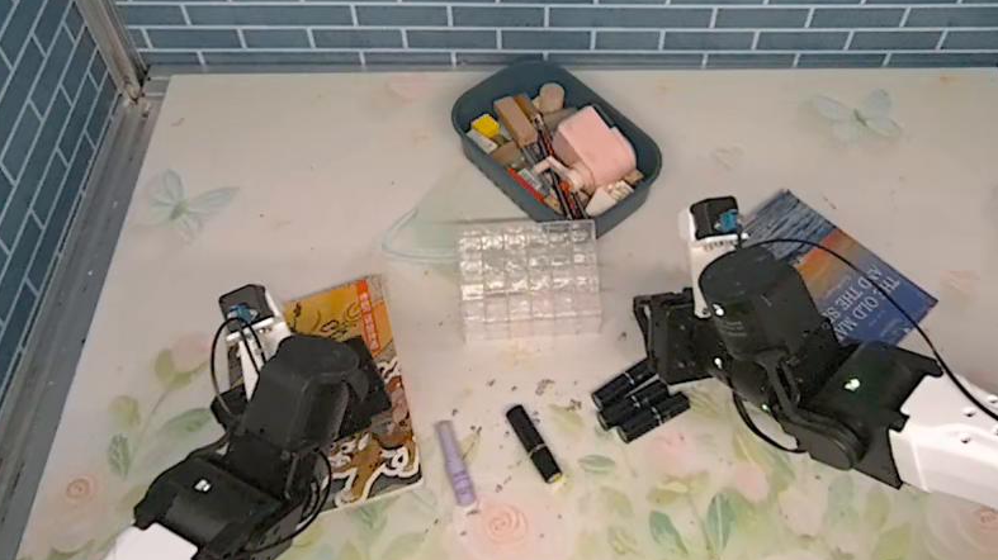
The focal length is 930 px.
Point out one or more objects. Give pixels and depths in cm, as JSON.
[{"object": "black lipstick gold band", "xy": [547, 463], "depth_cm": 89.3}, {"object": "pink compact in bin", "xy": [585, 141], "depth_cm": 106.8}, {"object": "teal plastic storage bin", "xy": [544, 136], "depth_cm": 111.8}]
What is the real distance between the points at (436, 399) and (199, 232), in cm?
35.5
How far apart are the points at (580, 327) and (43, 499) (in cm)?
54.1
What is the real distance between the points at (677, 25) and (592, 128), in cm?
23.5
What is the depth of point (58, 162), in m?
1.106
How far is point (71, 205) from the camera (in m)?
1.143
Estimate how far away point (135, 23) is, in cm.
120.8
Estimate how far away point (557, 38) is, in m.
1.229
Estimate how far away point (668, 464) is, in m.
0.900
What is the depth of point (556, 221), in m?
1.070
